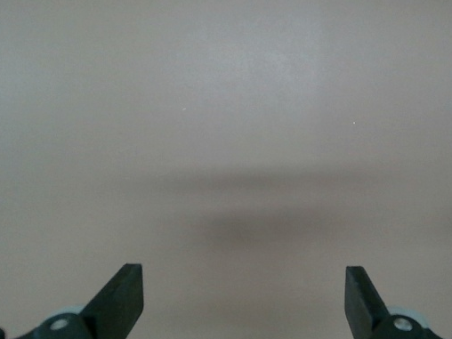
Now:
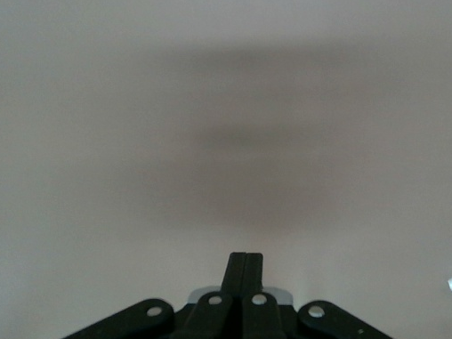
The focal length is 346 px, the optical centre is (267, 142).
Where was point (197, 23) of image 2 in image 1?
[220, 152]
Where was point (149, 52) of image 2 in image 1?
[181, 173]
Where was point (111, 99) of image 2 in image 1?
[145, 209]
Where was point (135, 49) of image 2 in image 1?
[170, 170]
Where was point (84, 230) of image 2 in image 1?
hidden
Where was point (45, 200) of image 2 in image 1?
[69, 301]
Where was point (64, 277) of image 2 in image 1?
out of view
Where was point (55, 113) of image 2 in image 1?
[97, 220]
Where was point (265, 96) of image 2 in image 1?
[270, 208]
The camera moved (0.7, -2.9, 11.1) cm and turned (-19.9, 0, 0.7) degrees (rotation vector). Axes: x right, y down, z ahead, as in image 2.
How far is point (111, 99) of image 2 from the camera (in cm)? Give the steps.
In image 1: (145, 209)
Lens distortion: small
Without the rotation = (145, 209) rotated by (19.9, 0, -0.7) degrees = (146, 89)
Parallax in x = 146 - 111 = 35 px
Pixels from centre = 146 - 267 = -121 px
Depth = (focal length * move right - pixels from centre * move ahead) / parallax = (346 * 0.7 - (-121) * 11.1) / 35 = (242.2 - (-1343.1)) / 35 = 1585.3 / 35 = 45.3 cm
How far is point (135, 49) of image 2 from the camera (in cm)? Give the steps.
In image 1: (170, 170)
Lens distortion: small
Without the rotation = (170, 170) rotated by (19.9, 0, -0.7) degrees = (166, 49)
Parallax in x = 166 - 135 = 31 px
Pixels from centre = 166 - 267 = -101 px
Depth = (focal length * move right - pixels from centre * move ahead) / parallax = (346 * 0.7 - (-101) * 11.1) / 31 = (242.2 - (-1121.1)) / 31 = 1363.3 / 31 = 44.0 cm
